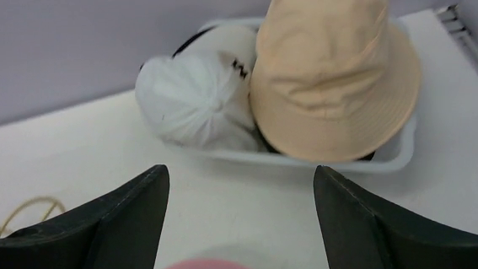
[request] If someone looked at this image through the back of the sheet, on which side of the tan hat would they see the white cap near (x=190, y=94), right or left?
[reply] right
[request] Would a gripper starting at the left edge of the image have more or less risk of hitting the tan hat than one at the right edge?
[reply] less
